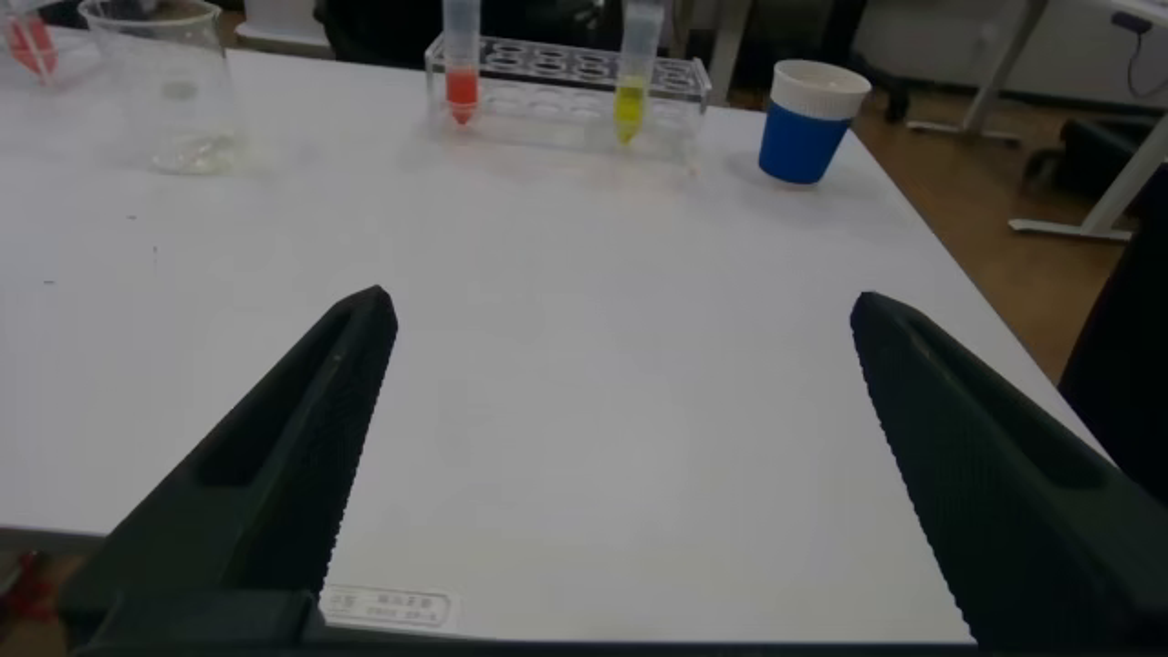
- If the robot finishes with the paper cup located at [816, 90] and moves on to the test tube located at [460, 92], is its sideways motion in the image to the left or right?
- Left.
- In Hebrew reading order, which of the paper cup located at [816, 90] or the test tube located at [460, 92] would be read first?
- The paper cup.
